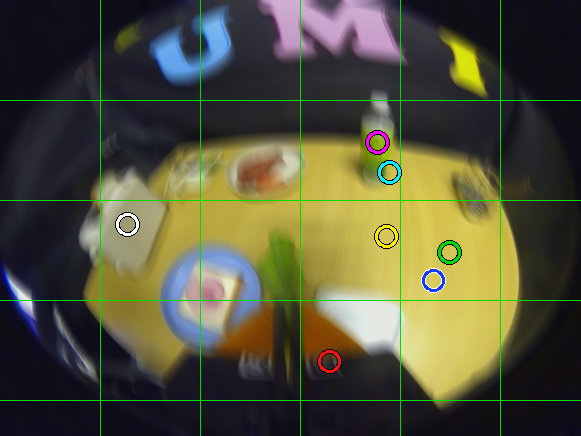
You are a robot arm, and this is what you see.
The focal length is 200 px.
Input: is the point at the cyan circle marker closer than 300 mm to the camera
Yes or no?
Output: no
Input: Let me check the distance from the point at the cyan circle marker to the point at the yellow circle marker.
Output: approx. 208 mm
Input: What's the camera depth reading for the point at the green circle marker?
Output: approx. 268 mm
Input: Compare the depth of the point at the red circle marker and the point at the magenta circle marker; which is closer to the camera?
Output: the point at the red circle marker
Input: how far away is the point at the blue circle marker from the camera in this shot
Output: approx. 246 mm
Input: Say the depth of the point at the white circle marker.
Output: approx. 306 mm
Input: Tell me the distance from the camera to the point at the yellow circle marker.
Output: approx. 317 mm
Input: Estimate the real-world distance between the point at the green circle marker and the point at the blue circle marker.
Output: approx. 76 mm
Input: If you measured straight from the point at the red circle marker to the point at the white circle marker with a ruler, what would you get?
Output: approx. 432 mm
